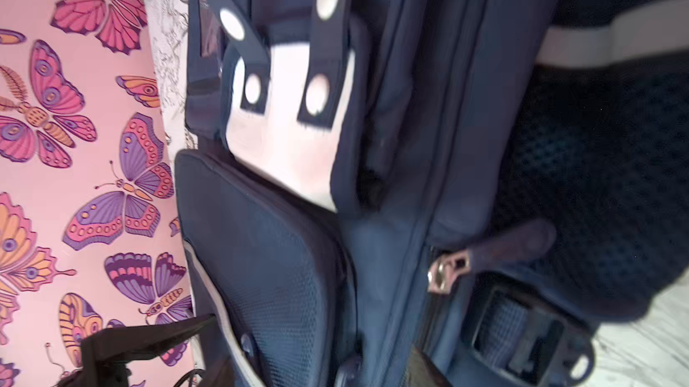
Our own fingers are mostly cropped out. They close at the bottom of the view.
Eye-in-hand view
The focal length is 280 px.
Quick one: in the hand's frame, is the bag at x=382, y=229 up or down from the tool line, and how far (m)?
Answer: 0.033 metres up
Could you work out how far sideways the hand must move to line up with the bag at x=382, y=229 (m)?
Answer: 0.025 metres to the right
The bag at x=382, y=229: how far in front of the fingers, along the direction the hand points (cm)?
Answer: 3.1 centimetres
